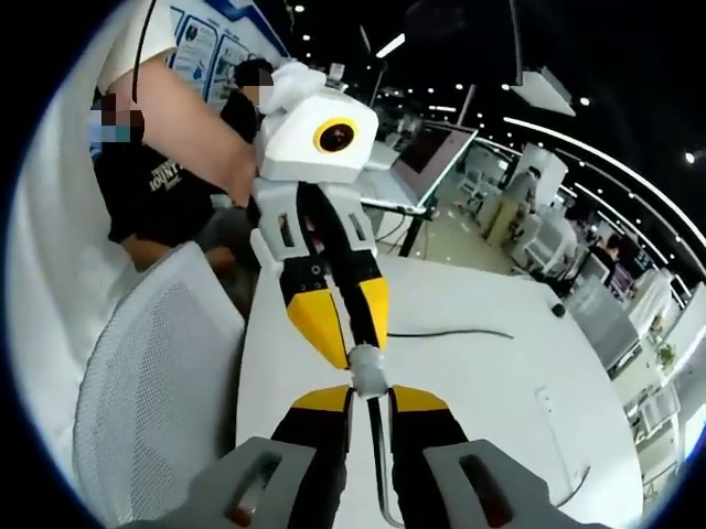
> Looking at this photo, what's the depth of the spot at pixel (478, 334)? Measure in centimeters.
47.5 centimeters
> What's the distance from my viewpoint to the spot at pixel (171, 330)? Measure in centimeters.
19.5 centimeters
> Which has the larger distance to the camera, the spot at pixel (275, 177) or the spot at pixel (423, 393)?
The spot at pixel (275, 177)
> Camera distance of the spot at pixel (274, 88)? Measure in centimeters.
11.0 centimeters
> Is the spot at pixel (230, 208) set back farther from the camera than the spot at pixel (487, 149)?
No
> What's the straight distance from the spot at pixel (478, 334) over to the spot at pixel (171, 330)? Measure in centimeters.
56.4 centimeters
